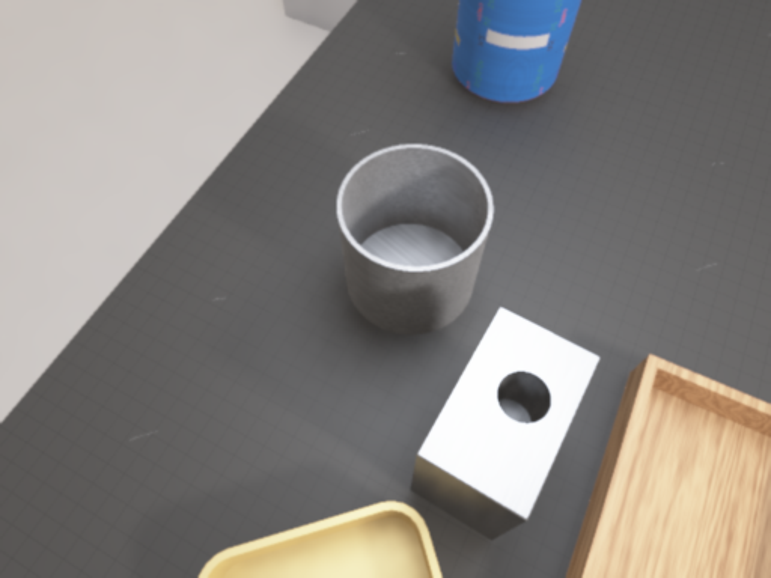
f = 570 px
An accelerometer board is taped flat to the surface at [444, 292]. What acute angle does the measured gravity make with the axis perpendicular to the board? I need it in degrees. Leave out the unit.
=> 90
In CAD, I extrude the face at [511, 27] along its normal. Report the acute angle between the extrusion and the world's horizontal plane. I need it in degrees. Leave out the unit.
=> 0
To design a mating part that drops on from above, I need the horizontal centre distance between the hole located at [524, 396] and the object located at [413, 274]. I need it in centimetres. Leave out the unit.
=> 9
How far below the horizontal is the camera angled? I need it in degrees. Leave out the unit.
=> 62
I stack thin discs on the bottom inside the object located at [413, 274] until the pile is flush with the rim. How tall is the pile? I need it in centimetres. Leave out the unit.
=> 6
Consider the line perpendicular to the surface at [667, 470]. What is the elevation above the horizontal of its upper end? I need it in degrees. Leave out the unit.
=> 90
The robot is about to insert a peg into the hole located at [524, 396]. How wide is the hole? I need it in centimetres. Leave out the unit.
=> 2
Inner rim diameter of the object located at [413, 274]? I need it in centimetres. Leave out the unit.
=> 6
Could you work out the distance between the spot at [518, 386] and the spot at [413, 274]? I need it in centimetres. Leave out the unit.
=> 6
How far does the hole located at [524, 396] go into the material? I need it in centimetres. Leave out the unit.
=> 3
